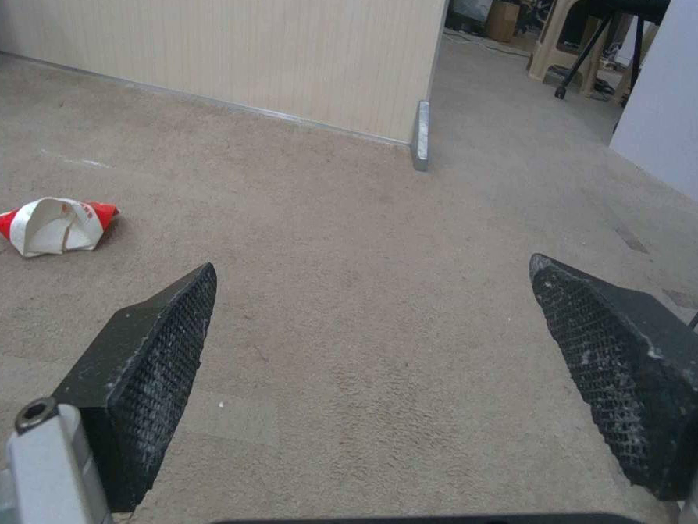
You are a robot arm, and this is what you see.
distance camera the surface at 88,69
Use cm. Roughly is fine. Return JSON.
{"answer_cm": 117}
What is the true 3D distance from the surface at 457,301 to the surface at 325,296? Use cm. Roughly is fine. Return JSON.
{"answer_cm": 24}
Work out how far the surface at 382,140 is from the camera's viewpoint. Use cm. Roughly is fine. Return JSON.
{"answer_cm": 120}
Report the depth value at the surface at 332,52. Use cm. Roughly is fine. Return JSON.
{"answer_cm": 111}
